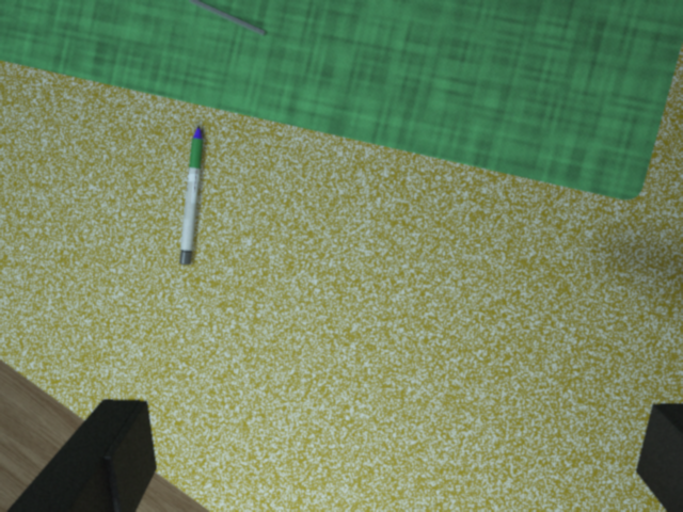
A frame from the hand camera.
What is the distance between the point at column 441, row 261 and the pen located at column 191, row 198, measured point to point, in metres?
Somewhere around 0.185 metres.
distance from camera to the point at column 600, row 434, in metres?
I'd say 0.331 metres.
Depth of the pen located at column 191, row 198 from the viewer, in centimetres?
Its depth is about 35.3 centimetres.
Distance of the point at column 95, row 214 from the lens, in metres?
About 0.371 metres from the camera.
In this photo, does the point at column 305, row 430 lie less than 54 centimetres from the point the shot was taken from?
yep
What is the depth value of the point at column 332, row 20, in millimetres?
It's about 347 millimetres away.
